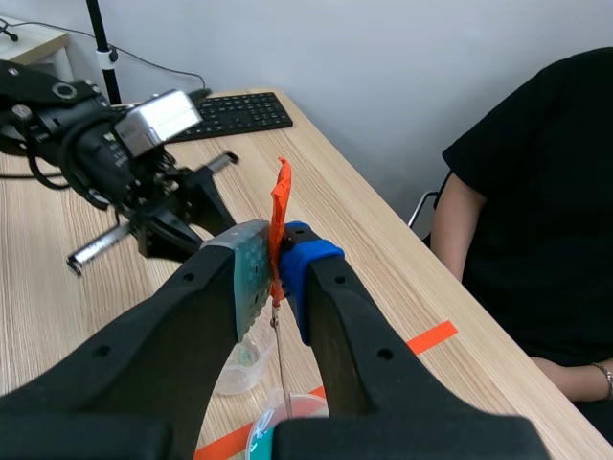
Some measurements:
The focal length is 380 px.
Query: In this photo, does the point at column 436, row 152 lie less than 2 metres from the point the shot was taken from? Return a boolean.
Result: True
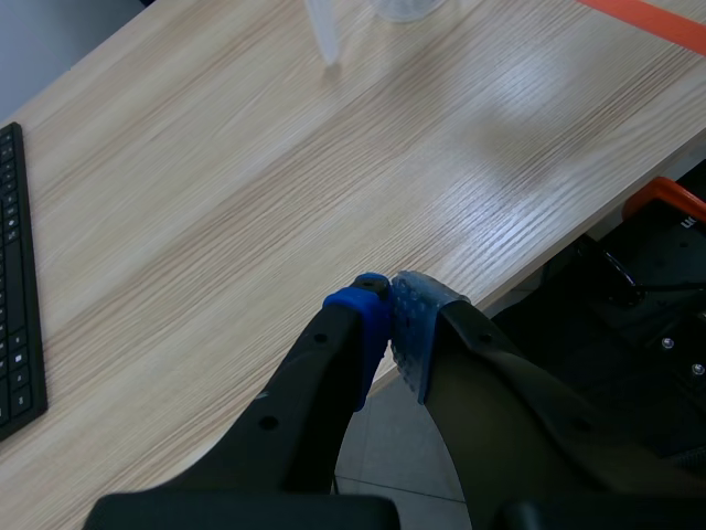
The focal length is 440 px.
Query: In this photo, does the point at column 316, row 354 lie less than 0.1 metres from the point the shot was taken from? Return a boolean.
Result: True
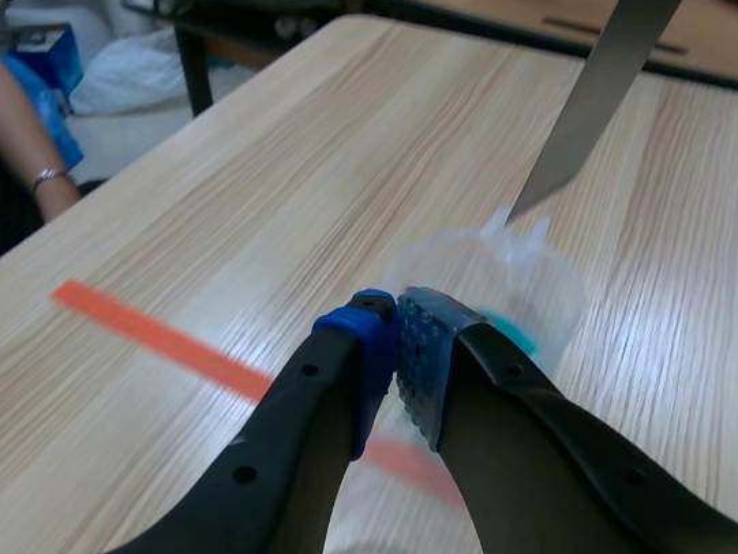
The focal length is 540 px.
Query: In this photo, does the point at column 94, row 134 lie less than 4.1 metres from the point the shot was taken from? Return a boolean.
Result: True
